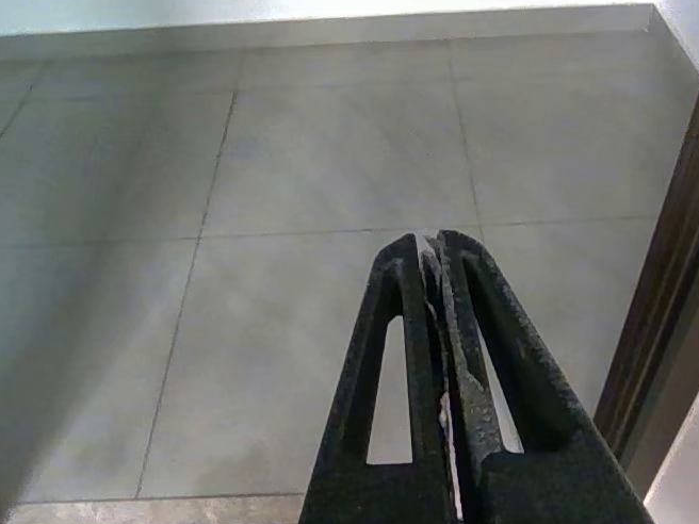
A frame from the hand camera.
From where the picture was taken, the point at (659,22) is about 1.9 meters away.
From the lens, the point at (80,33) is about 2.0 meters away.
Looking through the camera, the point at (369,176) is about 1.5 meters away.
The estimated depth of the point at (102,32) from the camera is 2.0 meters.
